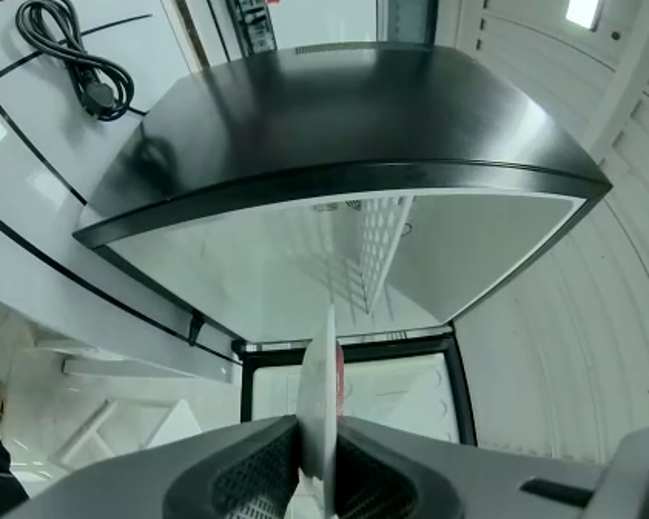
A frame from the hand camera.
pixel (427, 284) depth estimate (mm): 491
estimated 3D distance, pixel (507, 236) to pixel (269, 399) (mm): 459
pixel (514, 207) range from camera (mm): 236
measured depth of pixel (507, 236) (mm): 258
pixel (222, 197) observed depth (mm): 140
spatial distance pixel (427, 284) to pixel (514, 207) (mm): 280
